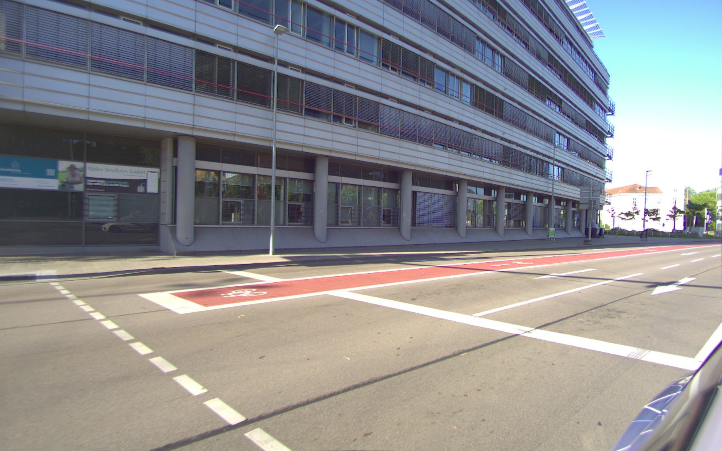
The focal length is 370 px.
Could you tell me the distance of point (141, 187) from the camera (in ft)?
47.2

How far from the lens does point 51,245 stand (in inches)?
513

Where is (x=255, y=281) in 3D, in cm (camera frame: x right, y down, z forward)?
(-250, 144, 930)

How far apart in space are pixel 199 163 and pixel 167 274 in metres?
5.72

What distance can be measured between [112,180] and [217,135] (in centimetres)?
417

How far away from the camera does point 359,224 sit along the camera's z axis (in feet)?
65.5

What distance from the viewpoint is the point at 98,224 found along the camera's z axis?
540 inches

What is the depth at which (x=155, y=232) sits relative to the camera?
14622 millimetres

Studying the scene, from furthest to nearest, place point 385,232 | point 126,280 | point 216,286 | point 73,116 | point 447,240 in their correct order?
point 447,240 → point 385,232 → point 73,116 → point 126,280 → point 216,286

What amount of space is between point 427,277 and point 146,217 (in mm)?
11062

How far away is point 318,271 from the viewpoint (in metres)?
11.3

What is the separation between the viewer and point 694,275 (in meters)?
11.8

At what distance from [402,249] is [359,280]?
960 cm

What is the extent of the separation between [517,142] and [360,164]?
1692 cm

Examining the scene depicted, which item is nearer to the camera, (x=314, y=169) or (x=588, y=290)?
(x=588, y=290)

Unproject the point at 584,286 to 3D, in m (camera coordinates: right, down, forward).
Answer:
(5.69, 1.57, 9.32)

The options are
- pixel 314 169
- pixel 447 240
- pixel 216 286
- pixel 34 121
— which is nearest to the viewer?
pixel 216 286

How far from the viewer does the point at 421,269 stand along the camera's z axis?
40.1 ft

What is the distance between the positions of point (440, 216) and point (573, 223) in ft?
85.3

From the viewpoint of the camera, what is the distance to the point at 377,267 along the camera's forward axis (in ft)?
41.1

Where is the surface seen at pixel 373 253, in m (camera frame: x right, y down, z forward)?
(0.77, 1.37, 16.73)

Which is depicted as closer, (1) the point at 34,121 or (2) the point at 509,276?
(2) the point at 509,276

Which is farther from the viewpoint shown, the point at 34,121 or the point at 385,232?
the point at 385,232
